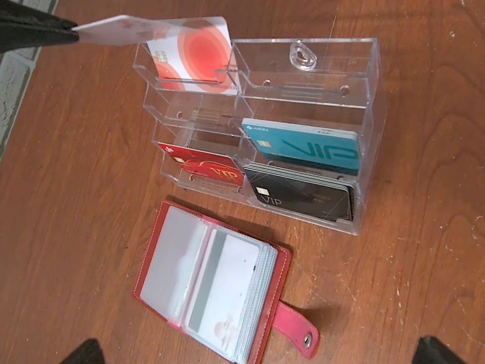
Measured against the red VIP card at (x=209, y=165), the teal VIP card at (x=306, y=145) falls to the right in the image.
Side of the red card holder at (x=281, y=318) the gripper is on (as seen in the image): left
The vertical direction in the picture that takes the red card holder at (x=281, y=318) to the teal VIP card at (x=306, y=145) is up.
